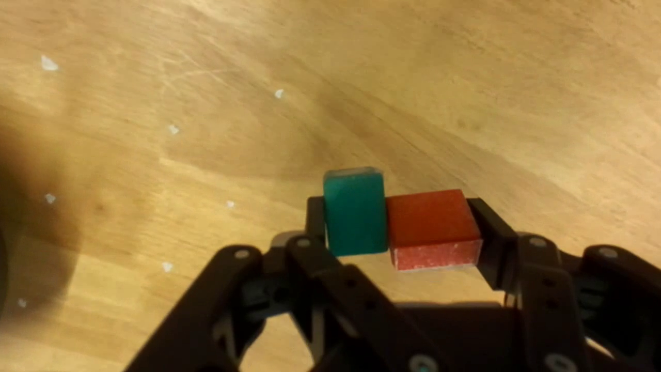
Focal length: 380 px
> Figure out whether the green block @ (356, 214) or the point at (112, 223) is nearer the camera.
Should be the green block @ (356, 214).
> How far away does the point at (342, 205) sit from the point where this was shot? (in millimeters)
The camera is 157 mm from the point at (342, 205).
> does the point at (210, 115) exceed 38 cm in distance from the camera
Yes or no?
No.
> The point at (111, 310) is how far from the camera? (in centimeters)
Roughly 24.1 cm.
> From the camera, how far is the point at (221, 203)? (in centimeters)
Roughly 22.0 cm from the viewpoint.
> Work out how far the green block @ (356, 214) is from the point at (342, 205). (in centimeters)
Around 0.7 cm.
